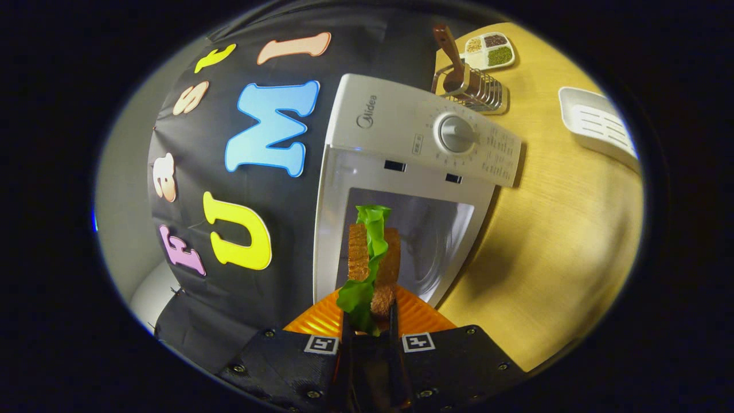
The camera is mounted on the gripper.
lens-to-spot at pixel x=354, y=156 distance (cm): 17
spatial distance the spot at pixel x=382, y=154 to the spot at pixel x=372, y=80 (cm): 8
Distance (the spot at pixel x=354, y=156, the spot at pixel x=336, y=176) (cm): 3
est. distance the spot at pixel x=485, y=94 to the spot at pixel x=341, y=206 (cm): 28
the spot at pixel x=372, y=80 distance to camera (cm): 12
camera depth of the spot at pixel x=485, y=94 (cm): 18
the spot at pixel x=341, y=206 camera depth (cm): 19
